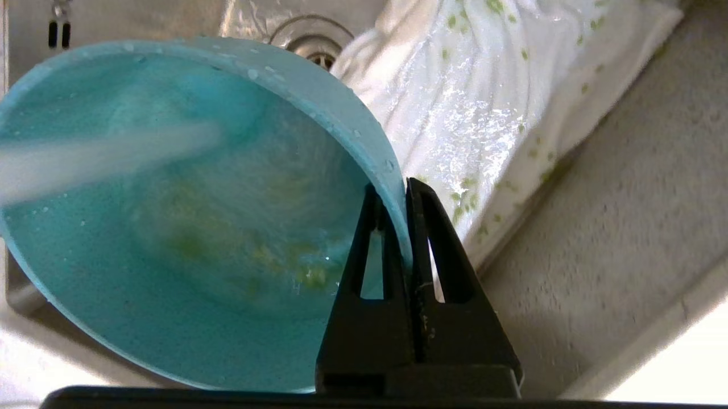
Distance of the teal bowl at <170, 227> from the lens?
1. 3.7 inches
2. 6.7 inches
2

Along the viewing direction, how far away is point <556, 94>?
1. 22.1 inches
2. 13.7 inches
2

please estimate depth for point <696, 94>
1. 5.2 inches
2. 39.7 inches
3. 10.2 inches
4. 20.1 inches
3

Estimate depth: point <273, 278>.
1. 7.0 inches
2. 3.7 inches
3. 2.0 inches
1

Please identify which of point <301, 230> and point <537, 120> is nearest the camera.
1. point <301, 230>
2. point <537, 120>
1

Tell me the depth offset from point <293, 191> to point <612, 101>.
1. 6.8 inches
2. 3.4 inches
1

How distant is point <273, 278> from the teal bowl at <170, 227>?
1. 3.3 inches
2. 2.1 inches
2

